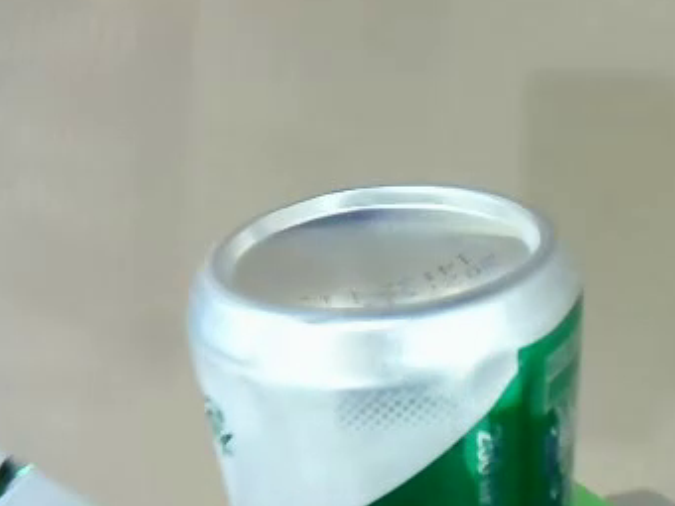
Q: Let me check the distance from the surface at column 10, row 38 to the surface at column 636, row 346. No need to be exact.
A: 32 cm
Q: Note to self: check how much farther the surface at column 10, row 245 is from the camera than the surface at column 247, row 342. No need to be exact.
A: 28 cm
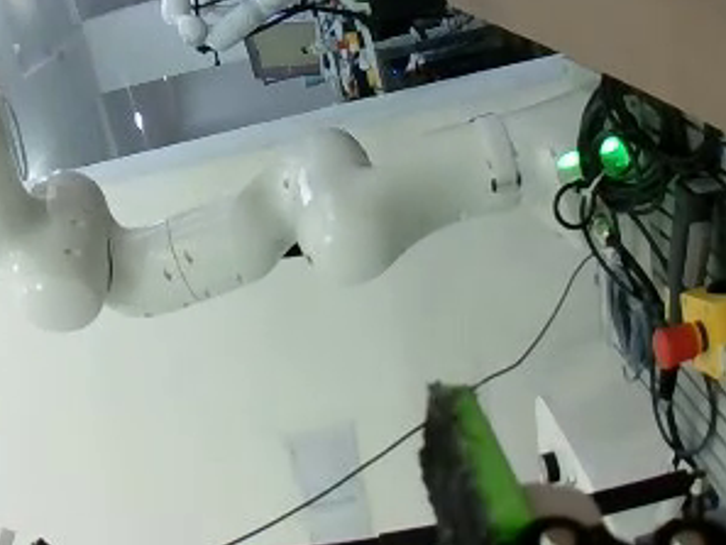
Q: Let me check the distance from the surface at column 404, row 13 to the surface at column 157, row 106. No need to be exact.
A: 230 cm
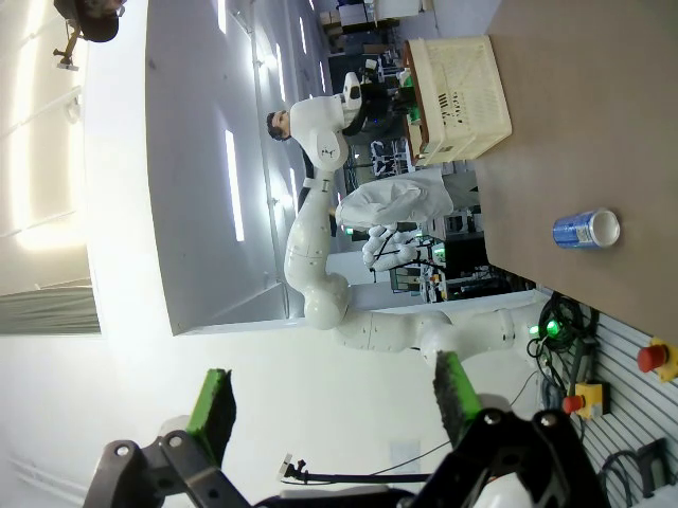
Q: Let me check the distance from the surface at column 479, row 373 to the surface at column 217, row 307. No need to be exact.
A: 183 cm
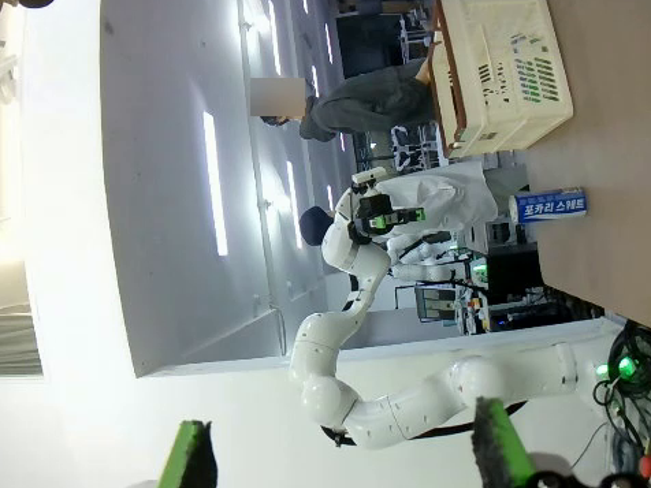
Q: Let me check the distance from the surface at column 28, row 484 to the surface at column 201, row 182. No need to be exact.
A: 214 cm
